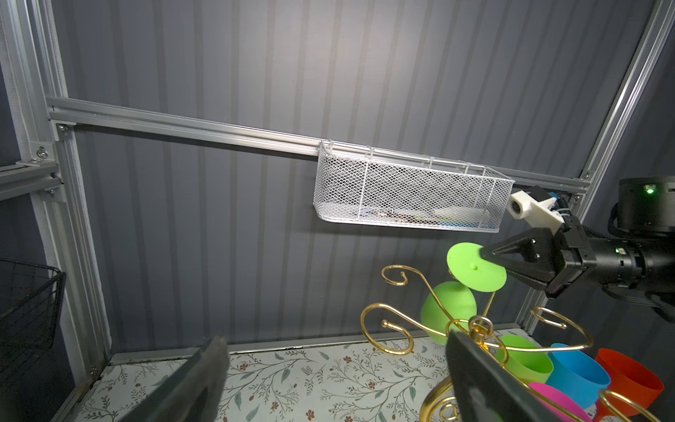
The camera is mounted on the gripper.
**Question:** Tell me whether the jaws would still fall short of the green cup at pixel (455, 296) once pushed 10 cm along their axis. (yes/no)
**Answer:** yes

**Question:** Should the hand be moved left or right to match up with the green cup at pixel (455, 296)?
**Answer:** right

